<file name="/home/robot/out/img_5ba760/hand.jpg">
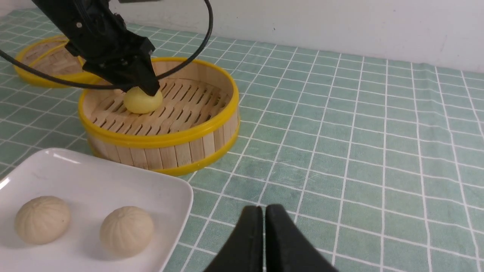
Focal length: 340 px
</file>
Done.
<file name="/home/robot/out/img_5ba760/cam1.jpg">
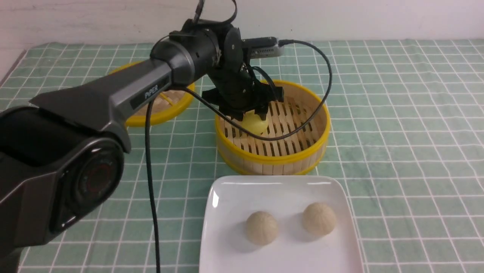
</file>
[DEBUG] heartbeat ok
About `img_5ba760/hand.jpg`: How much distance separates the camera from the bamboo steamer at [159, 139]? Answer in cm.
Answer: 42.2 centimetres
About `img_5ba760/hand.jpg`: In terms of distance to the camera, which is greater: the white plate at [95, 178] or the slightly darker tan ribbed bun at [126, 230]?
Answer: the white plate
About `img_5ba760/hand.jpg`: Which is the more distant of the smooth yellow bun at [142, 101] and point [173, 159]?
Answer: the smooth yellow bun at [142, 101]
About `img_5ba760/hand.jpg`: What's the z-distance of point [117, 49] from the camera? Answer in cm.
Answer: 41.7 centimetres
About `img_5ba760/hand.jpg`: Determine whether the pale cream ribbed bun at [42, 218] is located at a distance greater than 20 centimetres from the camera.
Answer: yes
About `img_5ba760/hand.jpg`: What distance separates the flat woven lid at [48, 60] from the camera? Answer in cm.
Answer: 68.3 centimetres
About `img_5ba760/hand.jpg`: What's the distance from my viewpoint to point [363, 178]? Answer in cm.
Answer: 46.1 centimetres
